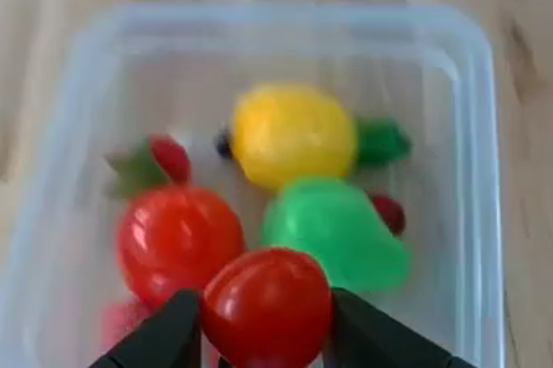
A grasp on the small red tomato requires a jaw opening of about 2.5 cm.
Between the tupperware at column 460, row 278 and the small red tomato at column 268, row 314, the distance is 17.3 cm.
The estimated depth of the tupperware from the camera is 23.6 cm.
The camera is separated from the small red tomato by 9.3 cm.
